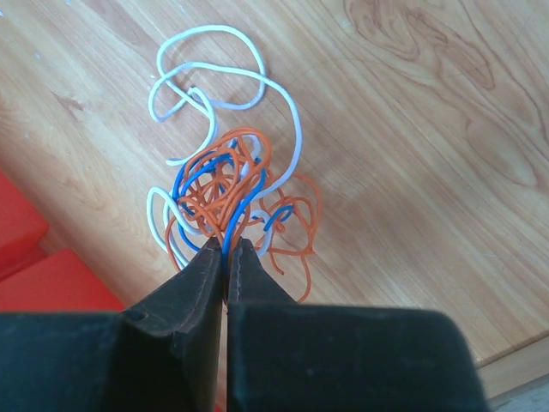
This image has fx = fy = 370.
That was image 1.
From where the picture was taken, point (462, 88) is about 18.4cm away.
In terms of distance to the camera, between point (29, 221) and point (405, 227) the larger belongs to point (29, 221).
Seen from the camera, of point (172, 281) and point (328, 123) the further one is point (328, 123).
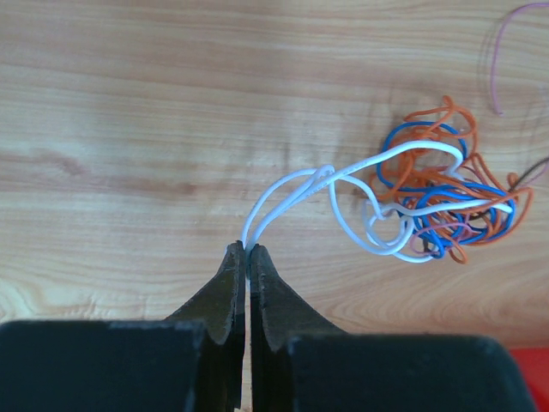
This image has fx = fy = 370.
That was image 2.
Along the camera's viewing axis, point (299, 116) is 18.8cm out.
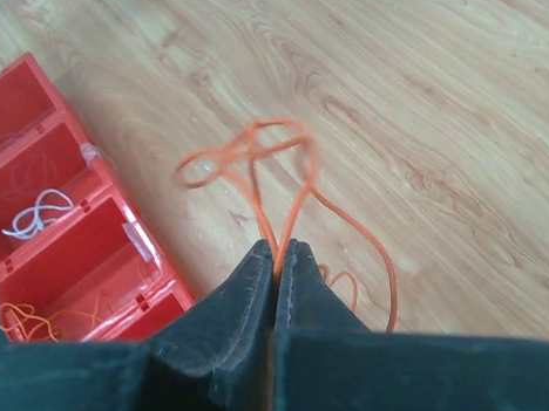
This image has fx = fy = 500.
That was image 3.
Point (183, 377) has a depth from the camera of 4.3cm.
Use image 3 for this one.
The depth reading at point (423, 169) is 49.1cm.
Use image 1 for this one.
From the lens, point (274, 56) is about 19.5cm away.
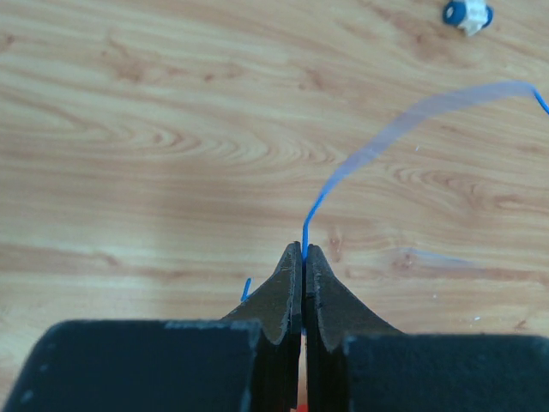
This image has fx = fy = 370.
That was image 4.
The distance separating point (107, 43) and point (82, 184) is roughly 13.0cm.
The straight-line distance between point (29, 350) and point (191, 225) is 15.6cm.
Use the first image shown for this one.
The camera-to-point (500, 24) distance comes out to 17.4cm.
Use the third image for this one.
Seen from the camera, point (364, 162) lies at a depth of 51.2cm.
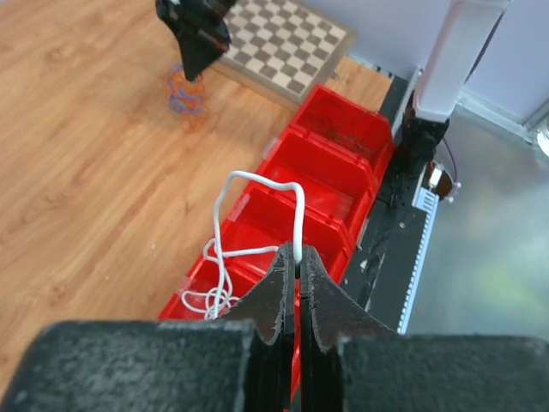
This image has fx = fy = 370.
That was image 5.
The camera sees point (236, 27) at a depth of 75.9cm.
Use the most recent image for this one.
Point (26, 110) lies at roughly 60.0cm from the camera.
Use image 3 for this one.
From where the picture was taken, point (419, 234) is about 46.7cm away.
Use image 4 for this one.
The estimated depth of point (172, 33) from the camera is 36.2cm.
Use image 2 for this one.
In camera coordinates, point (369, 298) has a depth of 24.5cm.
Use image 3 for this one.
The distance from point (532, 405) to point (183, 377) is 2.7cm.
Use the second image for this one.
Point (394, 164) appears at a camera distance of 20.7cm.
